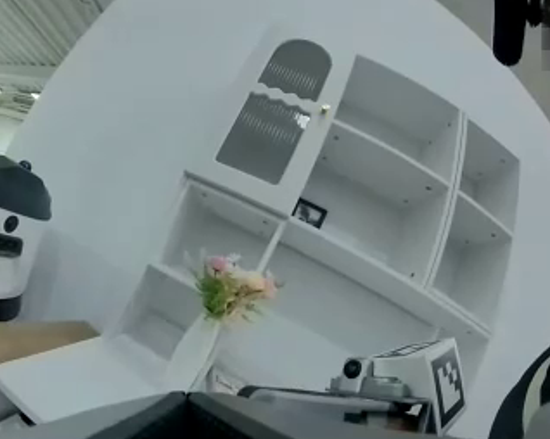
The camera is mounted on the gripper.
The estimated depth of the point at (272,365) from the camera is 81.0 centimetres.
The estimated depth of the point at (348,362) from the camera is 22.7 centimetres.
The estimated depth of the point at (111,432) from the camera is 5.0 centimetres.
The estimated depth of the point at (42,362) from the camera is 29.6 centimetres.
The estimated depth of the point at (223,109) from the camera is 75.9 centimetres.
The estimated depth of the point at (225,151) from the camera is 71.8 centimetres.
